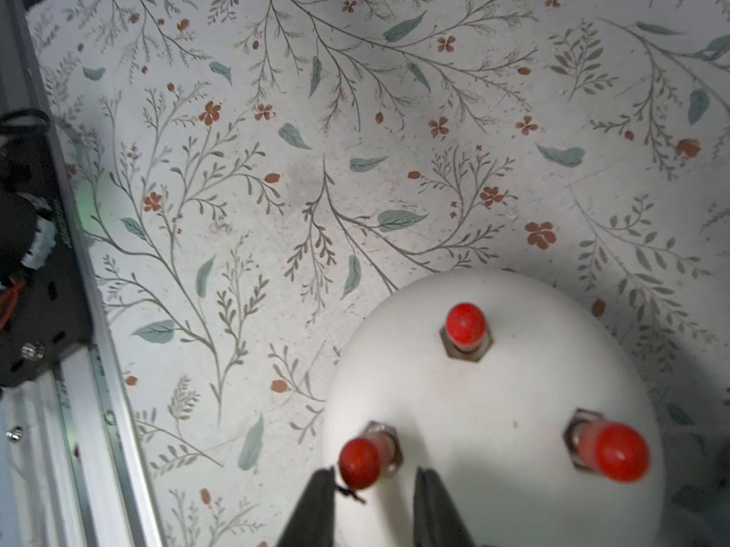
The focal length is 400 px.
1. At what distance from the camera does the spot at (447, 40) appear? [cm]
approx. 27.9 cm
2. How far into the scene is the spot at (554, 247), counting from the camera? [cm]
approx. 22.5 cm
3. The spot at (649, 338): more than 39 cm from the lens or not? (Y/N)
N
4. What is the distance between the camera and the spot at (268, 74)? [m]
approx. 0.312 m
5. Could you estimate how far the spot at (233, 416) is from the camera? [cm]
approx. 24.8 cm
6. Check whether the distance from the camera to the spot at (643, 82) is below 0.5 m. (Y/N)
Y
